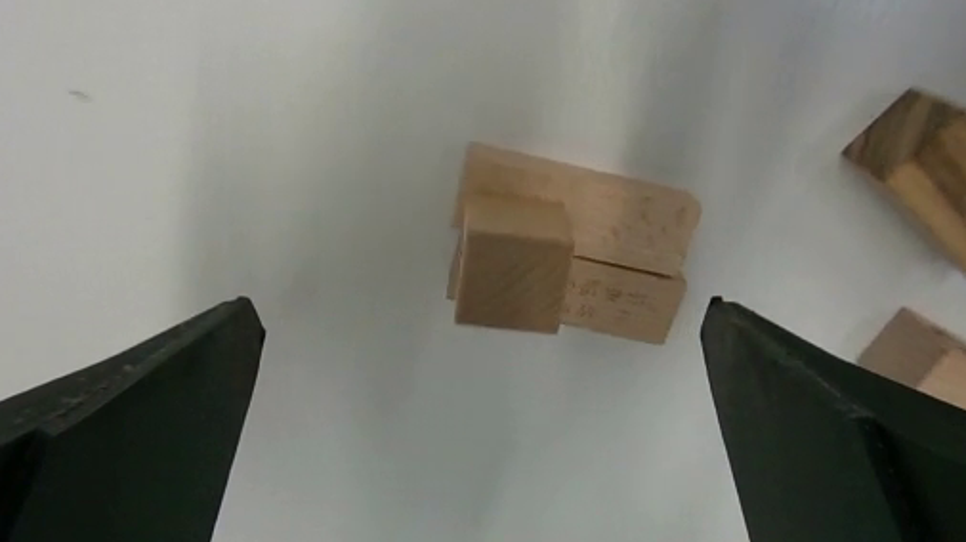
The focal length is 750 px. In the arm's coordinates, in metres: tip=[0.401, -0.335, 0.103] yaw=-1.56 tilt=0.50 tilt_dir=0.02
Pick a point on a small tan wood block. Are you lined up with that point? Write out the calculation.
Small tan wood block: pixel (926, 149)
Going straight down, the gripper lands at: (486, 215)
Error right in the picture ≈ 0.124 m
Error up in the picture ≈ 0.015 m
Picture right, in the arm's axes = (cos(yaw), sin(yaw)) = (cos(-1.56), sin(-1.56)) = (0.011, -1.000)
Picture up, in the arm's axes = (-sin(yaw), cos(yaw)) = (1.000, 0.011)
Move = error right * picture right + error up * picture up = 0.124 * (0.011, -1.000) + 0.015 * (1.000, 0.011) = (0.016, -0.124) m
New position = tip + move = (0.401, -0.335) + (0.016, -0.124) = (0.417, -0.459) m
Distance to move = sqrt(0.016^2 + (-0.124)^2) = 0.125 m
Lined up (within 0.02 m)? 0.125 >= 0.02, so no
